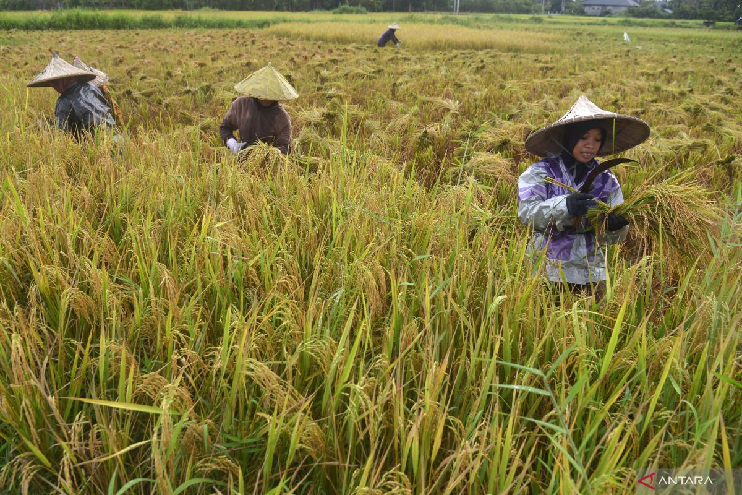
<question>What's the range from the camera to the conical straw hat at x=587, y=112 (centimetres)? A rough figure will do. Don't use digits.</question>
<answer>Two hundred five centimetres</answer>
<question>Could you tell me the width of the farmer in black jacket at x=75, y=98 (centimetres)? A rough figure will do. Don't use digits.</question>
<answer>Forty centimetres</answer>
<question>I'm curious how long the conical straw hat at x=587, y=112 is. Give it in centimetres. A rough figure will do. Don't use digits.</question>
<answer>Fifty-two centimetres</answer>
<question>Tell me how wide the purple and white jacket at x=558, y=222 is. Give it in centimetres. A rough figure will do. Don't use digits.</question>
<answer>Fifty-four centimetres</answer>
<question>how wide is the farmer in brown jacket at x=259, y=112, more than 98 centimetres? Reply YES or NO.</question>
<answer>NO</answer>
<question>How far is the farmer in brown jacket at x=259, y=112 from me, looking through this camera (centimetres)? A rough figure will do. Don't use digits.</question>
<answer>Three hundred twenty-five centimetres</answer>
